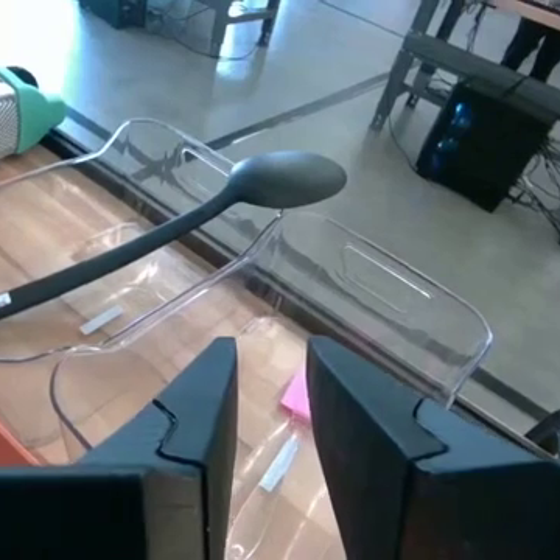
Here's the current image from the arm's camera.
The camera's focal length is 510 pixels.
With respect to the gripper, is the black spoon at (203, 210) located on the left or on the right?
Left, that's it.

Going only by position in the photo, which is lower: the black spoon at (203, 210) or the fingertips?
The fingertips are lower in the photo.

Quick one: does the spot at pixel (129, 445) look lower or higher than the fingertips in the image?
The spot at pixel (129, 445) is lower in the image.

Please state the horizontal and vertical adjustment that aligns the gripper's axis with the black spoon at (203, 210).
It's 35 mm to the left and 37 mm down in the gripper's frame.

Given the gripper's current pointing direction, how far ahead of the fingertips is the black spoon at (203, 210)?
296 mm more.

